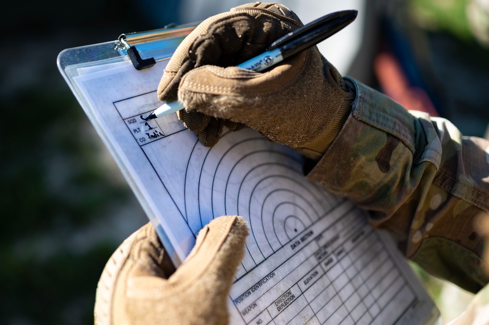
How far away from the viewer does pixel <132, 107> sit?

It's roughly 316 millimetres from the lens.

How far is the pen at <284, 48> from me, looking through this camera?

About 299 millimetres.

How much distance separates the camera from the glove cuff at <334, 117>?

Approximately 324 millimetres.

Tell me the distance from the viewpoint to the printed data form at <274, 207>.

Its depth is about 347 millimetres.

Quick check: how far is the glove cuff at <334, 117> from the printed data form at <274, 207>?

~74 millimetres

